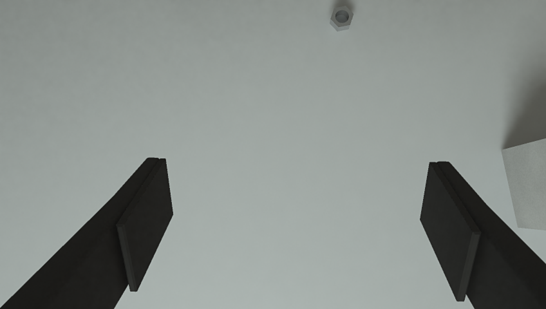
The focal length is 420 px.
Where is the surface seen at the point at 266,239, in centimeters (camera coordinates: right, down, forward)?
(-0.4, 5.2, 25.7)

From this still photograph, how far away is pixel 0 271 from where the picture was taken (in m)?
0.262

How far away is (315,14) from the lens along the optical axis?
273 mm

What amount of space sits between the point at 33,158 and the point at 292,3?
193 millimetres

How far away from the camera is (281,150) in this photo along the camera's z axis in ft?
0.864

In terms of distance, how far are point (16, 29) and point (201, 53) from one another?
0.410 ft

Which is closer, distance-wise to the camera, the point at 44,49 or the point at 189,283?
the point at 189,283

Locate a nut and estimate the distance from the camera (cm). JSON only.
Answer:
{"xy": [342, 12], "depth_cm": 26.8}

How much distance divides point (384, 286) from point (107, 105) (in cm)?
20.5

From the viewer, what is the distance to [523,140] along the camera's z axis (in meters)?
0.257

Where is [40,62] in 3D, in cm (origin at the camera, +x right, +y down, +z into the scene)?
(-15.2, -6.0, 27.7)

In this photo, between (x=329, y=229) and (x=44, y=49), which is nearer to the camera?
(x=329, y=229)

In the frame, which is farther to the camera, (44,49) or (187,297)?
(44,49)

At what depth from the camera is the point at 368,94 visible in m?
0.265

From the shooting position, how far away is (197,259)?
0.258 meters

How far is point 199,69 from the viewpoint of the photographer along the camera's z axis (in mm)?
272

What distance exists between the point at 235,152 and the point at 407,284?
0.130 metres

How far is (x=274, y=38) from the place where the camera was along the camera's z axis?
272 mm
